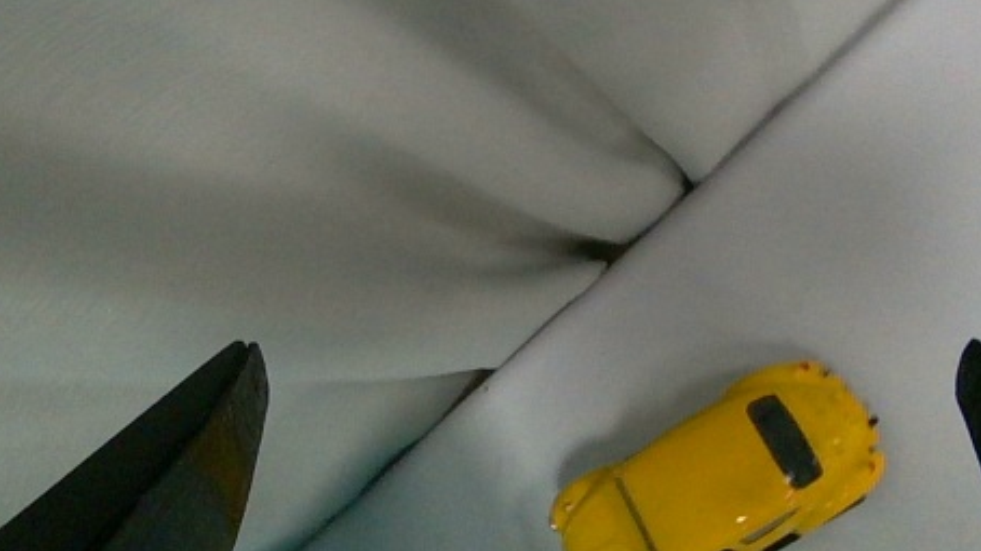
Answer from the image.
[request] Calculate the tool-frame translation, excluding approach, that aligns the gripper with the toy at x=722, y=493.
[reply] 4.7 cm to the right, 12.8 cm down
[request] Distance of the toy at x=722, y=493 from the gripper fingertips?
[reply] 16.0 cm
